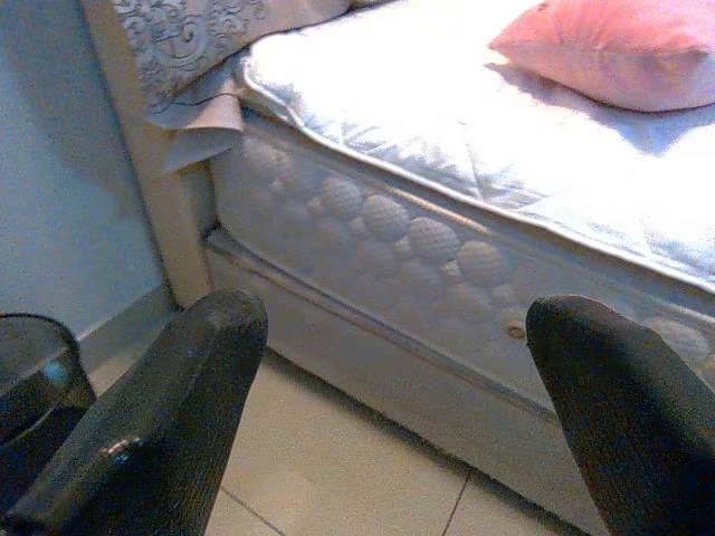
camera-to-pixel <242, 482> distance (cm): 79.1
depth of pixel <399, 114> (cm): 58.2
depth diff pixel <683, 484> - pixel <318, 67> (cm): -57.4
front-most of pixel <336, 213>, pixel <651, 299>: pixel <651, 299>
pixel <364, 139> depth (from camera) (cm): 58.6
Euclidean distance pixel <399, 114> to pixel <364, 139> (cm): 5.4
